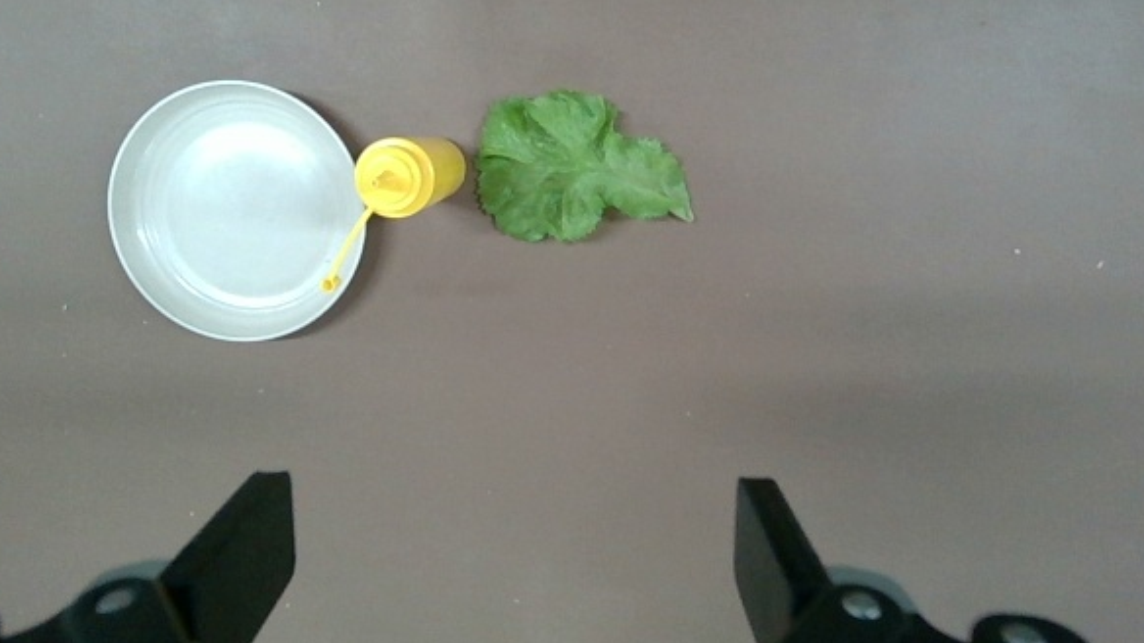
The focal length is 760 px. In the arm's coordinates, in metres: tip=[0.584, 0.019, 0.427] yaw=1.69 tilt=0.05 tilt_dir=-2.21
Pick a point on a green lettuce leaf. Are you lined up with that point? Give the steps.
Green lettuce leaf: pixel (555, 165)
Spot straight below the gripper: (572, 252)
Gap right in the picture ≈ -0.012 m
Gap up in the picture ≈ 0.067 m
Picture right, in the arm's axes = (cos(yaw), sin(yaw)) = (cos(1.69), sin(1.69)) = (-0.119, 0.993)
Picture up, in the arm's axes = (-sin(yaw), cos(yaw)) = (-0.993, -0.119)
Move = gap right * picture right + gap up * picture up = -0.012 * (-0.119, 0.993) + 0.067 * (-0.993, -0.119) = (-0.065, -0.020) m
Target = tip + move = (0.584, 0.019) + (-0.065, -0.020) = (0.519, -0.001) m
Distance to move = sqrt((-0.065)^2 + (-0.020)^2) = 0.068 m
Lined up (within 0.02 m)? 0.068 >= 0.02, so no
